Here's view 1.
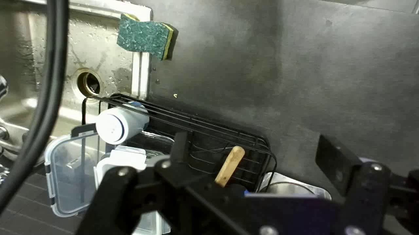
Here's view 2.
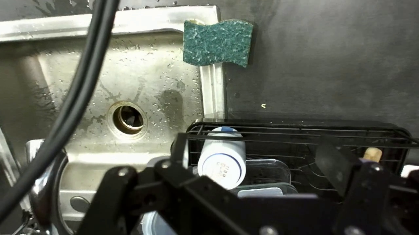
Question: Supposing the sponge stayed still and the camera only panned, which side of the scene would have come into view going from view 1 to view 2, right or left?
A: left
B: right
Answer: A

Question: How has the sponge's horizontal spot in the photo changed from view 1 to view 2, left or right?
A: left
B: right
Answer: B

